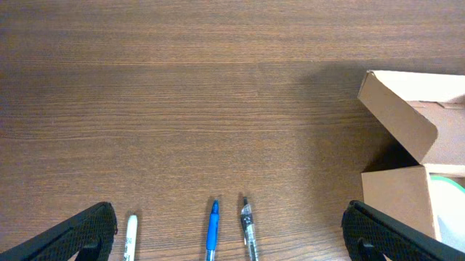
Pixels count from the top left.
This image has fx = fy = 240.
1. If I stand where the camera is, which way do I move my hand to go from the blue pen near (212, 235) to the white marker near (129, 246), left or right?
[A] right
[B] left
[B] left
2. In Hebrew reading order, which of the blue pen near (212, 235) or the white marker near (129, 246) would be read first?
[A] the blue pen
[B] the white marker
[A] the blue pen
